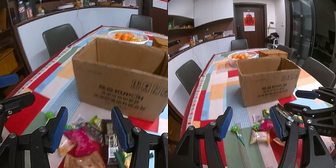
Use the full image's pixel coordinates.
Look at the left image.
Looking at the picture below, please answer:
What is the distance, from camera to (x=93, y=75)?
22.5cm

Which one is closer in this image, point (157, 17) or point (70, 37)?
point (70, 37)

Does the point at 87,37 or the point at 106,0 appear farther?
the point at 106,0

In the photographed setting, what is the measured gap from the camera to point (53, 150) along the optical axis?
0.067 meters

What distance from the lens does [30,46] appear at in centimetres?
94.6

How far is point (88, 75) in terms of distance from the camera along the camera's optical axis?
23.3 centimetres

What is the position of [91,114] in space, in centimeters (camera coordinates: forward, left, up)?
(29.3, -2.0, -8.5)

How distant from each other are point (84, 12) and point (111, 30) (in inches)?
38.25

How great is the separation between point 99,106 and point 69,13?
145.4 centimetres

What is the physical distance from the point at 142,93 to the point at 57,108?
245mm

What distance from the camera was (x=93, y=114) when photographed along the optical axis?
29.1 cm

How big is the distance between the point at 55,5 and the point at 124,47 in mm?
1813

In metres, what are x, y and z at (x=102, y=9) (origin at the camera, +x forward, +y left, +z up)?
(1.646, -0.337, 1.412)

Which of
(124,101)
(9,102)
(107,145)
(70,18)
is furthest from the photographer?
(70,18)

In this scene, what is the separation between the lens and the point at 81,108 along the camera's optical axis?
1.025ft

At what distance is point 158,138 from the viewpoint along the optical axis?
6.5 centimetres

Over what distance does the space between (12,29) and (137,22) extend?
1.684 metres

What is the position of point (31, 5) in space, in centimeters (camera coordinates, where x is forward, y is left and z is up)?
(101.3, 73.0, 104.2)

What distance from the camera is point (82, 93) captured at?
0.962ft

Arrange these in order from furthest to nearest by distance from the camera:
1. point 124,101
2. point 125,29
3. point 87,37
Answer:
point 125,29, point 87,37, point 124,101

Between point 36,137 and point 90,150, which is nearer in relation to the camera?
point 36,137

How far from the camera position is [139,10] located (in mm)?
1503

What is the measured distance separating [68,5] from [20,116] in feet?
4.950
